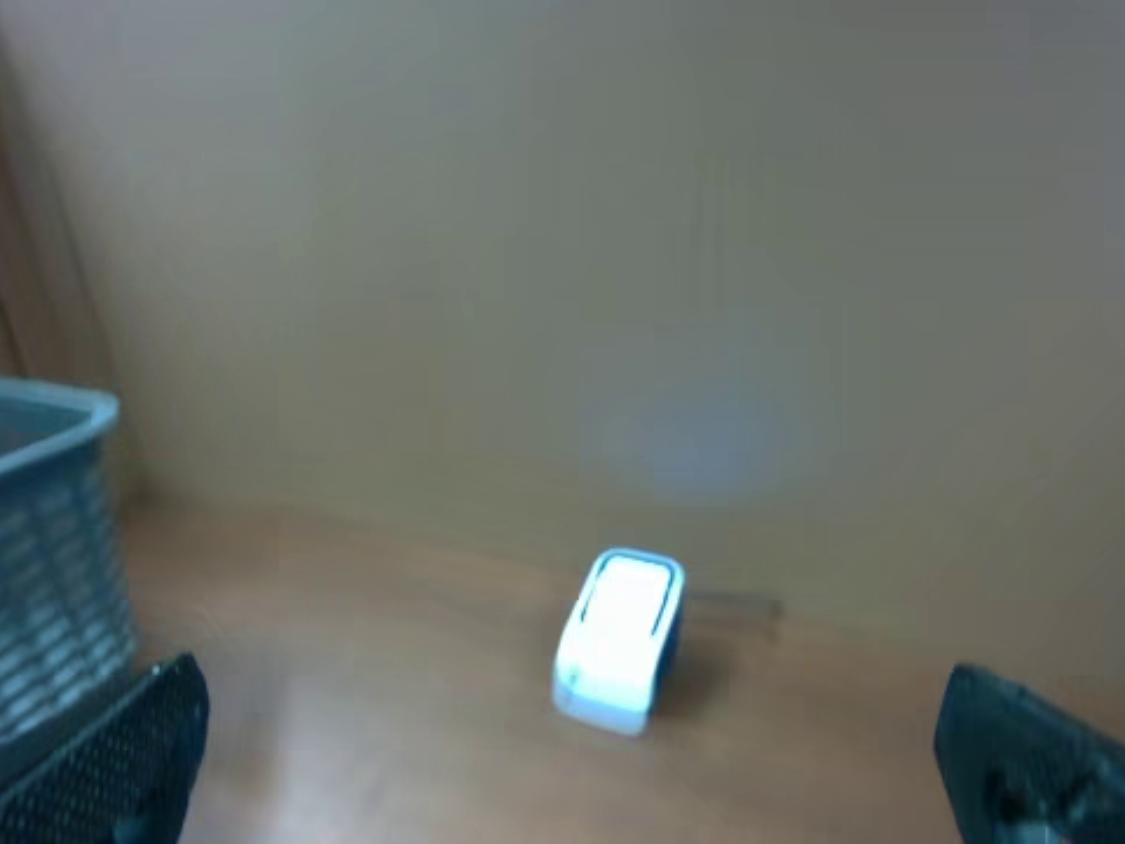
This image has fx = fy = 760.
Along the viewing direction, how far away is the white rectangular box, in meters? 0.671m
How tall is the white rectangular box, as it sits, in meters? 0.090m
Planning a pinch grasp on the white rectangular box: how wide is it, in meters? 0.095m
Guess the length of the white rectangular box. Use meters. 0.164m
